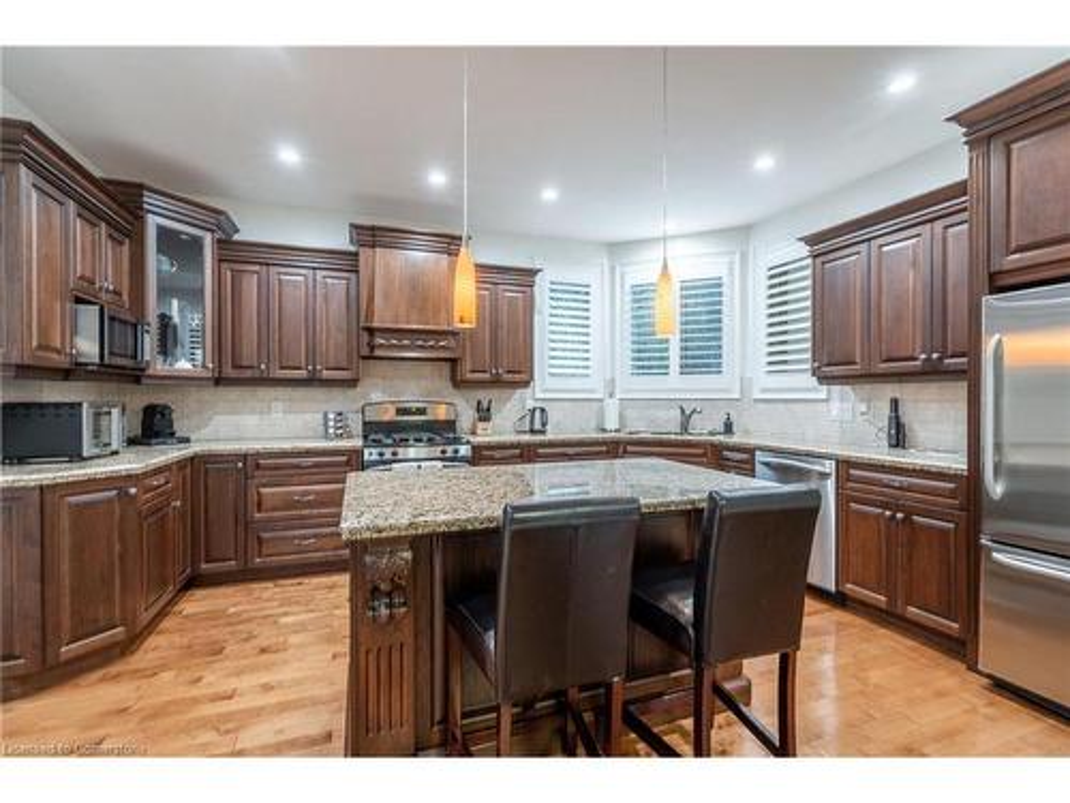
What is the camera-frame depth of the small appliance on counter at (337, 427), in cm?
421.1
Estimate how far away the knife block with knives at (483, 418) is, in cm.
469.9
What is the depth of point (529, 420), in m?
4.88
